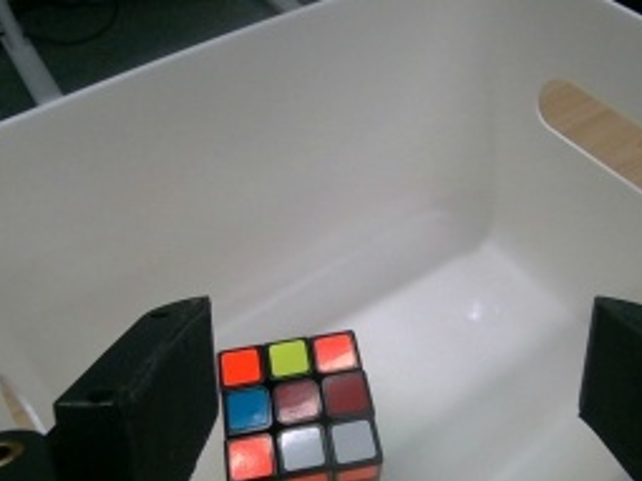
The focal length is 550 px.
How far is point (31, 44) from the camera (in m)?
1.441
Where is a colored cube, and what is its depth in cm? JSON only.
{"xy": [303, 447], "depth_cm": 19.7}
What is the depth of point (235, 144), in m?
0.222
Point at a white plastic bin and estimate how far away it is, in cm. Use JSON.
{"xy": [321, 172], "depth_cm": 26.5}
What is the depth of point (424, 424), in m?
0.268
